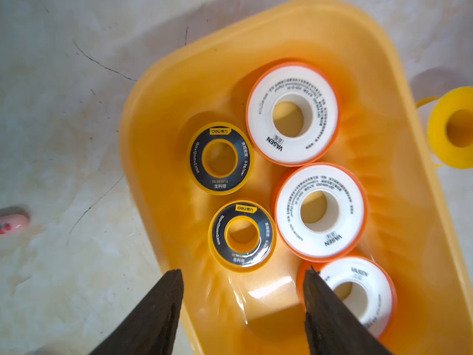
Please determine whether the plain yellow spool located at [463, 127] exceeds 44 centimeters in straight-line distance from the gripper's fingertips. True or false?
False.

If the robot picked up the smooth orange storage box located at [242, 311], would it need to carry it left or right to reach the plain yellow spool located at [463, 127]?
Right.

which way does the plain yellow spool located at [463, 127] move in the image to get to the smooth orange storage box located at [242, 311], up or down?
Down.

